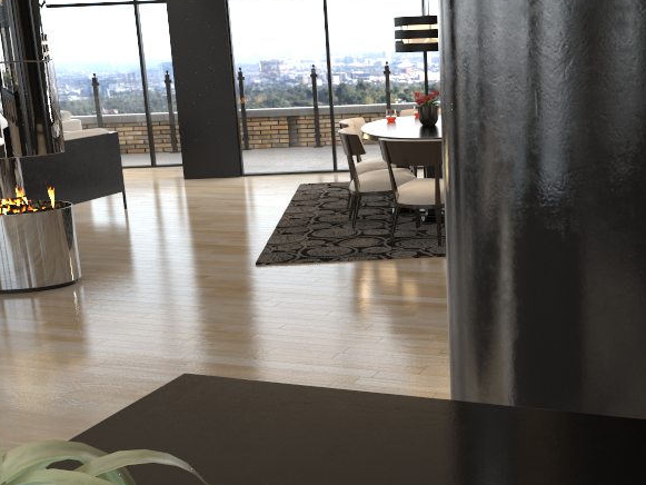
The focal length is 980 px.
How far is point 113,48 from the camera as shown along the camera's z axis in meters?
12.7

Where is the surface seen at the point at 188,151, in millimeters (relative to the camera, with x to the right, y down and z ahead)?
(-1534, -1036, 11580)

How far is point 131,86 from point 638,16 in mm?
11164

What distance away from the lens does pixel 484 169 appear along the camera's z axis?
2.29 metres

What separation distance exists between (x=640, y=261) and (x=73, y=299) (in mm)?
4808

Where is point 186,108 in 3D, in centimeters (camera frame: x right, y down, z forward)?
(-154, -152, 1148)

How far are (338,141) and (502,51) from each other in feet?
30.7

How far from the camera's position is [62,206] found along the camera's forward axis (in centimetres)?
687

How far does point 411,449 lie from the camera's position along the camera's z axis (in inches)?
48.8

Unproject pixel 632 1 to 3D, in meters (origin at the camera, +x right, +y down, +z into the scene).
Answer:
(0.68, -0.53, 2.14)

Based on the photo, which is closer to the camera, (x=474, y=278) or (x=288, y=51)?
(x=474, y=278)

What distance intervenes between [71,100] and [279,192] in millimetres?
3962

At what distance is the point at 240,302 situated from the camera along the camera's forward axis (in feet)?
20.1

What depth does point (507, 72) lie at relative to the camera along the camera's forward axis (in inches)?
87.0

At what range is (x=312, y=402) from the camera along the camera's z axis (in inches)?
56.4

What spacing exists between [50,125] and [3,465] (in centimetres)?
605

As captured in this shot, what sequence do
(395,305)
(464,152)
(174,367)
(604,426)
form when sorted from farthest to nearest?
(395,305) > (174,367) > (464,152) > (604,426)

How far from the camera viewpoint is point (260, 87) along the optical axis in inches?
452

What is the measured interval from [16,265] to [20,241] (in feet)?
0.52

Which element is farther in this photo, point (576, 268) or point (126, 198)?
point (126, 198)

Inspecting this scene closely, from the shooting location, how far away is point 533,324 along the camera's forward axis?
2.31 m

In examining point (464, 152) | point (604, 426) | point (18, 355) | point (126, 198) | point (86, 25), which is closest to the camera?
point (604, 426)

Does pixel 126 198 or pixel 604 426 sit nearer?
pixel 604 426
